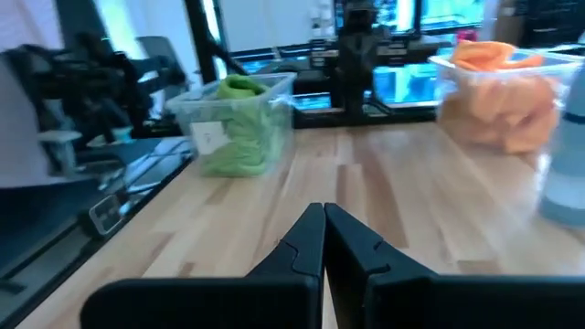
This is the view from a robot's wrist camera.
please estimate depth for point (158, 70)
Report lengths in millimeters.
839 mm

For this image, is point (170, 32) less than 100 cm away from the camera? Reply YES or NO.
NO

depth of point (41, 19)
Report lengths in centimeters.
179.6 cm

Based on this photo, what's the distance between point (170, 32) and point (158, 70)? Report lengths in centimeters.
241.3 cm

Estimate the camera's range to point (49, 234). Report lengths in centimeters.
185.9 cm

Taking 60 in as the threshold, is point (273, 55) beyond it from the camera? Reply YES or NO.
YES

